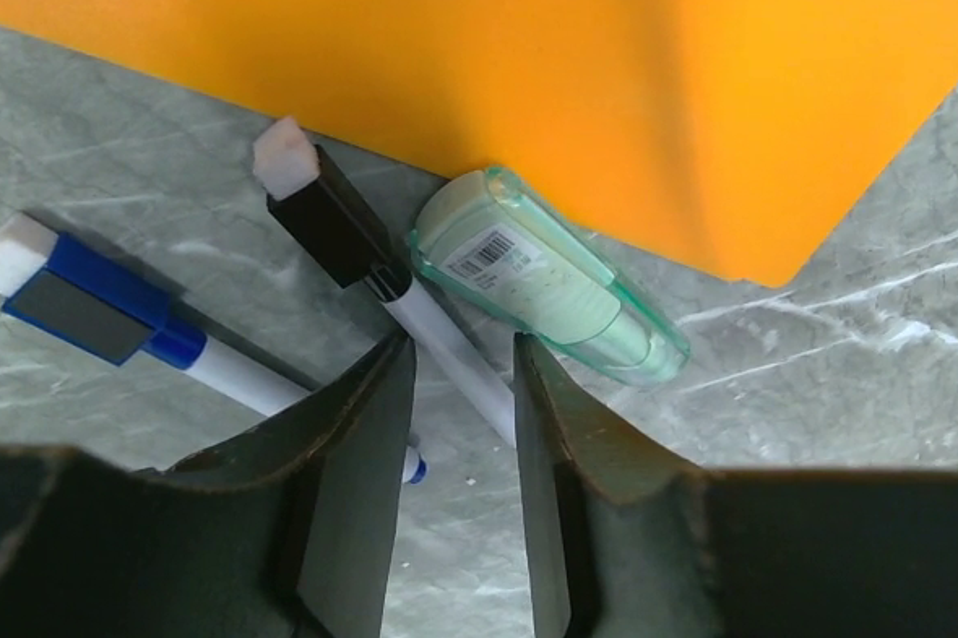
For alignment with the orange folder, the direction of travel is right.
